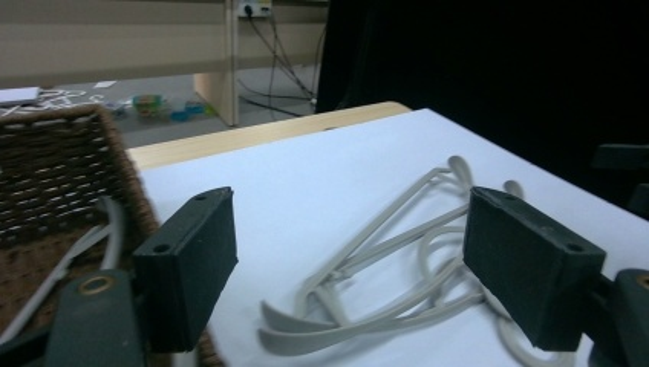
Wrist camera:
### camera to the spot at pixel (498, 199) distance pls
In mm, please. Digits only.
91

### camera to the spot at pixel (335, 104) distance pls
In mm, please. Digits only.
1683

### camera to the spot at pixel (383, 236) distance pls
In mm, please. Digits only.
404

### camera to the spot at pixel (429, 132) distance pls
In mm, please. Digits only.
651

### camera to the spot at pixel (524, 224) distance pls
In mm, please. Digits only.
78

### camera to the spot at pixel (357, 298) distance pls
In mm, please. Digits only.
325

